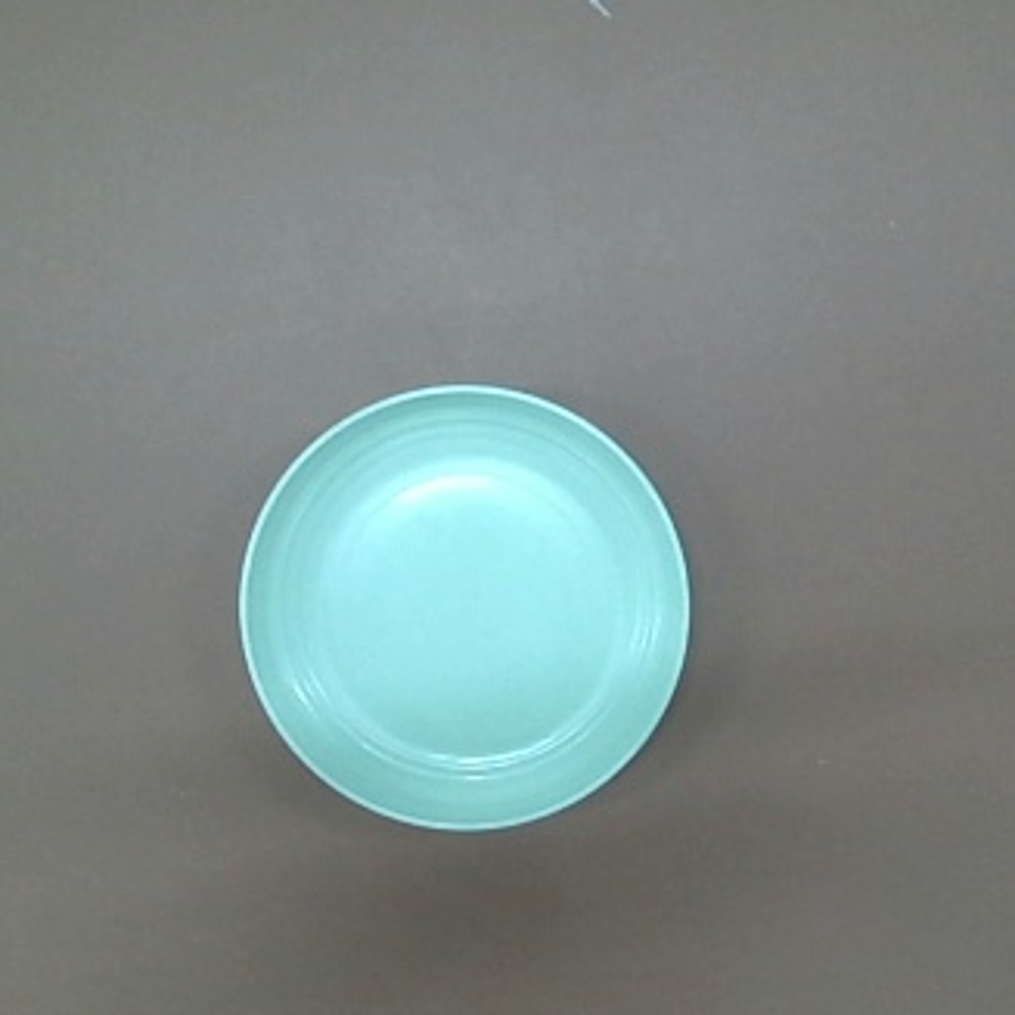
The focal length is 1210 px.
Q1. Point to a green plate, then give the depth in millimetres. Answer in JSON.
A1. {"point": [464, 609], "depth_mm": 552}

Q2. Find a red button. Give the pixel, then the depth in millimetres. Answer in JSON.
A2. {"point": null, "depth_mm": null}

